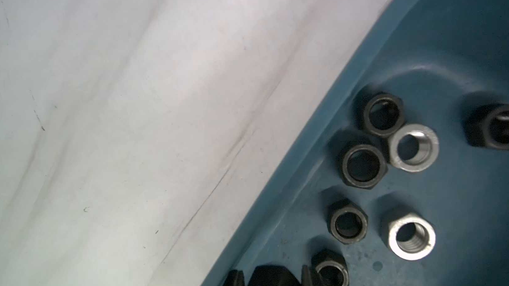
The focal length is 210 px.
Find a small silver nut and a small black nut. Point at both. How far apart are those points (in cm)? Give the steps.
Small silver nut: pixel (416, 164), depth ≈ 11.2 cm
Small black nut: pixel (329, 264), depth ≈ 12.2 cm
Offset in the image plane ≈ 7.0 cm
Depth offset = 12.2 - 11.2 = 1.0 cm
Distance = sqrt(offset in the image plane^2 + depth offset^2) = sqrt(7.0^2 + 1.0^2) = 7.1 cm
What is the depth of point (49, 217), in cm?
16.2
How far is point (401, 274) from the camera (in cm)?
12.7
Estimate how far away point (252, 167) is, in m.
0.135
